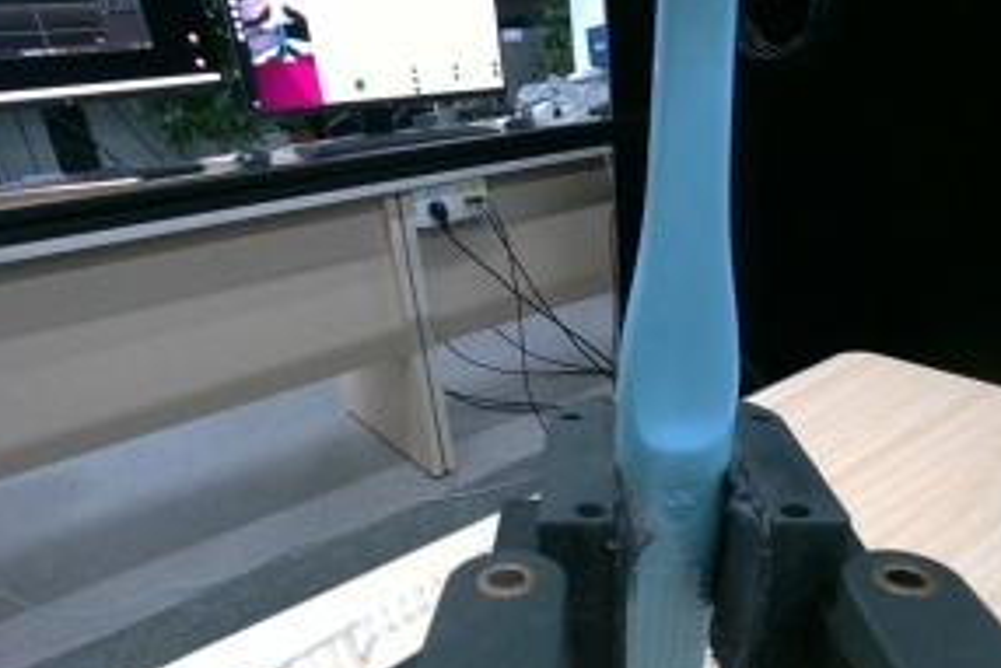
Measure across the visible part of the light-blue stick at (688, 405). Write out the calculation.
Real size ≈ 1.3 cm
Opposite edges: (617, 405), (736, 406)
Size in the image = √((736 − 617)² + (406 − 405)²) = 119 px
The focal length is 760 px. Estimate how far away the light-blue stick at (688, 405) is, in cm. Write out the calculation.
Depth = focal length × real size ÷ size in the image = 760 × 1.3 ÷ 119 = 8.3 cm
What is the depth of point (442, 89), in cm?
191.6
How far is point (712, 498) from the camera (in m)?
0.086
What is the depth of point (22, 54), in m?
1.536
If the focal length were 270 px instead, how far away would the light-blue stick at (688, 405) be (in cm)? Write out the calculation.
Depth = focal length × real size ÷ size in the image = 270 × 1.3 ÷ 119 = 2.9 cm
